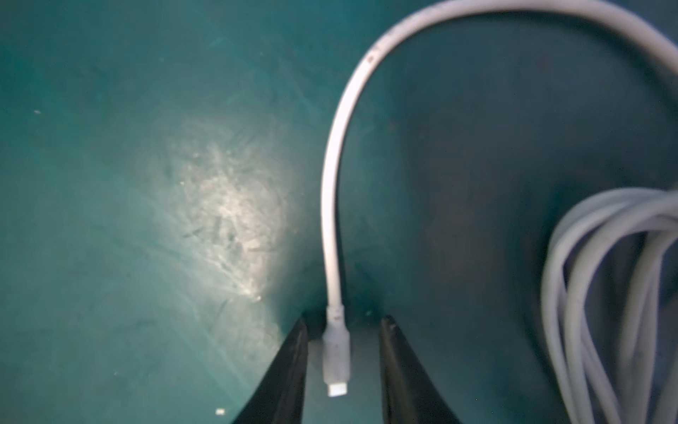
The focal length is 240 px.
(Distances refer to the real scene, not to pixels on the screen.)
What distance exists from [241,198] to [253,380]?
73mm

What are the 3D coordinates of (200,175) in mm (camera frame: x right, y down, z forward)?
(-51, -8, 87)

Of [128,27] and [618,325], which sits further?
[618,325]

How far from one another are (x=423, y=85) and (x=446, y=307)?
8.3cm

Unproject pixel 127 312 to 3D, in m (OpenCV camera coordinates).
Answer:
(-0.083, 0.042, 0.093)

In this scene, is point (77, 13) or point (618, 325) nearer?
point (77, 13)

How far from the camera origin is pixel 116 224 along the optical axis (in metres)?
0.088

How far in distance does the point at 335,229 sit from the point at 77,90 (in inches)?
3.93

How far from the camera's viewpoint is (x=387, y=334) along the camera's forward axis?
3.12 inches

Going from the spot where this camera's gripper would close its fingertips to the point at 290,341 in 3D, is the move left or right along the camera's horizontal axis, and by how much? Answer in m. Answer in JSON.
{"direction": "left", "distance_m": 0.021}

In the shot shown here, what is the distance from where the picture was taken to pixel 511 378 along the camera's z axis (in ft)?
0.351

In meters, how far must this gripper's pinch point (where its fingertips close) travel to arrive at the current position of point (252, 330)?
0.041

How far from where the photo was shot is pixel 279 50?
0.271 feet

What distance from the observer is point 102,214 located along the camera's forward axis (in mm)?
87

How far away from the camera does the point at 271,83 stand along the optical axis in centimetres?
8.4

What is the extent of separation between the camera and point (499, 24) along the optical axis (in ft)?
0.279

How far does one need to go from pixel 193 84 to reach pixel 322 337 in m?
0.102

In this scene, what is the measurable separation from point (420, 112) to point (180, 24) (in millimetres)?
88

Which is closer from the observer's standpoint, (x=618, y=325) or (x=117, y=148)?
(x=117, y=148)

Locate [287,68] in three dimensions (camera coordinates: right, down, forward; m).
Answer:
(-0.018, -0.043, 0.084)

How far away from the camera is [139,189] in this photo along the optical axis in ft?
0.285

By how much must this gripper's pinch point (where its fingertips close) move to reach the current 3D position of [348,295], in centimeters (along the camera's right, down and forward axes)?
(-0.1, -1.4, 0.2)

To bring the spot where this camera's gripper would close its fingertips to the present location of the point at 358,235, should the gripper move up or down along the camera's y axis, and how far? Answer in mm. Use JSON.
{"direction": "up", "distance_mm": 38}

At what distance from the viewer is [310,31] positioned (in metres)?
0.082

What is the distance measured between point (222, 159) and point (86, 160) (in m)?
0.048
